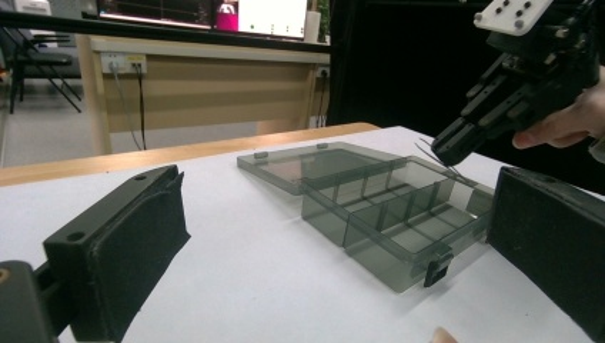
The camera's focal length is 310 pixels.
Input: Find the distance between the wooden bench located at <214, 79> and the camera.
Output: about 58.6 inches
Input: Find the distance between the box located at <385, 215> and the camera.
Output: about 12.1 inches
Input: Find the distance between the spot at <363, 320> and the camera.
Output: about 8.5 inches
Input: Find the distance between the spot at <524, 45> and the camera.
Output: about 9.2 inches
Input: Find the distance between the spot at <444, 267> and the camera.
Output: about 9.9 inches
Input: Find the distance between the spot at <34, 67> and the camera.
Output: about 113.5 inches
